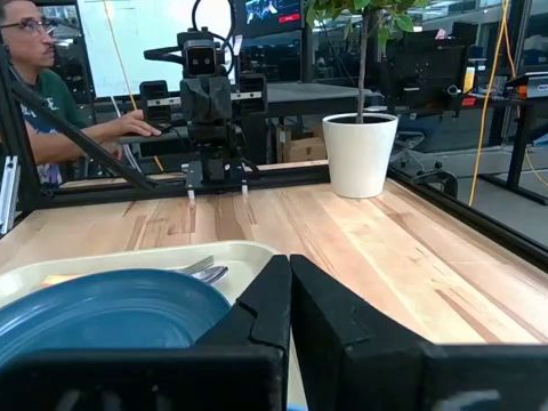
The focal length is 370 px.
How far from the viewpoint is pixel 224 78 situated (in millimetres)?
540

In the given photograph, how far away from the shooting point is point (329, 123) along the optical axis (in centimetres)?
66.1

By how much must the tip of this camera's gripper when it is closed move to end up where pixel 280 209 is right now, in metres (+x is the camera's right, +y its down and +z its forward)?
(0.005, -0.012, 0.542)

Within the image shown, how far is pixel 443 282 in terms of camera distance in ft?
1.398

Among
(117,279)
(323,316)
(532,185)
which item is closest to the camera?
(323,316)

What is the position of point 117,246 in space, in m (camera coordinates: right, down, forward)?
(-0.231, 0.059, 0.536)

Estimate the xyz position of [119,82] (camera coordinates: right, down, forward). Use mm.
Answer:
(-1187, -940, 2789)

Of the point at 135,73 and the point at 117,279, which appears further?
the point at 135,73

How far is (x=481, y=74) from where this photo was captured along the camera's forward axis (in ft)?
8.245

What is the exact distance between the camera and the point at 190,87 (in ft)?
1.764

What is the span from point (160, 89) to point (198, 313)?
1.275 ft

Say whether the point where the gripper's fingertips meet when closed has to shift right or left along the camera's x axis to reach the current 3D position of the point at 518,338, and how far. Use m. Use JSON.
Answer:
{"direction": "right", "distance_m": 0.213}

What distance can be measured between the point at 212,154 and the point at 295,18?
640 mm

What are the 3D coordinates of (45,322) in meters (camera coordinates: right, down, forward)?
(-0.224, 0.114, 0.351)

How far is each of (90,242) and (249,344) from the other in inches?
22.22

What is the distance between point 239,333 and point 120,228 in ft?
1.919

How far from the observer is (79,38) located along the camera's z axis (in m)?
2.765

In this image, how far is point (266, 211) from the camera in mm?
642

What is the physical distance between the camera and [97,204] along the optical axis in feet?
2.298

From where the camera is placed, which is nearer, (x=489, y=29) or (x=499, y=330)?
(x=499, y=330)

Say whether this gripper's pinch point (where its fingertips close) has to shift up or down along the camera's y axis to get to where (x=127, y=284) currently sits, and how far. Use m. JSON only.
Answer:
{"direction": "down", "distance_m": 0.066}

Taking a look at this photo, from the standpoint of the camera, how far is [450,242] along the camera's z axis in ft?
1.696

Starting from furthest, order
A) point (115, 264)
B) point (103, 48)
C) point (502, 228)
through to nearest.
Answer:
point (103, 48) → point (502, 228) → point (115, 264)

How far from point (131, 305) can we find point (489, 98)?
272.6 cm

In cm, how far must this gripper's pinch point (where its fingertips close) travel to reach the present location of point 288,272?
1.8

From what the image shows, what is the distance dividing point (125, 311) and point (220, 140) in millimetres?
413
